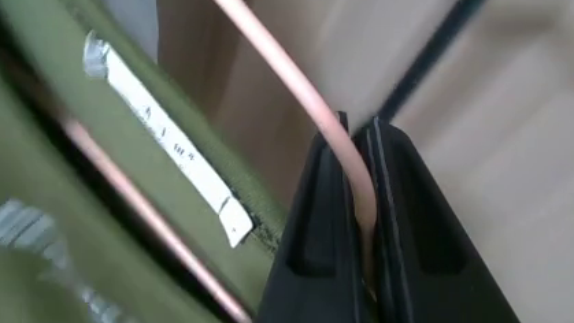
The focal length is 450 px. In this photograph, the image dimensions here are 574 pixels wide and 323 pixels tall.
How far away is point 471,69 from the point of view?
2.091 ft

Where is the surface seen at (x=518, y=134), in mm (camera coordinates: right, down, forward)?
(375, -43, 688)

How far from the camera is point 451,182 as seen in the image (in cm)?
82.3

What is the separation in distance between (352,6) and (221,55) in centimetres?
29.0

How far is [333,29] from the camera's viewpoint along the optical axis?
680 mm

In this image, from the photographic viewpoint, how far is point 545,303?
2.915ft

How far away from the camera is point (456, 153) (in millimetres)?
769

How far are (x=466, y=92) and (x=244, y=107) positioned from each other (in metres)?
0.433

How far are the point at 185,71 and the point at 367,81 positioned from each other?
1.268 feet

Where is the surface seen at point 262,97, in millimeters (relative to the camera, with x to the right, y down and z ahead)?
(-45, -121, 860)

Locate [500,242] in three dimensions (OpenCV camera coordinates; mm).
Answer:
(436, 167, 873)

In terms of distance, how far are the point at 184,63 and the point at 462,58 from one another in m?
0.530

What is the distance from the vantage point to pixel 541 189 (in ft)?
2.413

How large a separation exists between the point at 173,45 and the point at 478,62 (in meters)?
0.555

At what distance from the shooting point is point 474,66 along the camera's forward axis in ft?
2.072

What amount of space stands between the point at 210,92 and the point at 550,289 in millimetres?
798

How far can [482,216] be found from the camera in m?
0.854

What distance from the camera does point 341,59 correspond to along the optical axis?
2.354ft
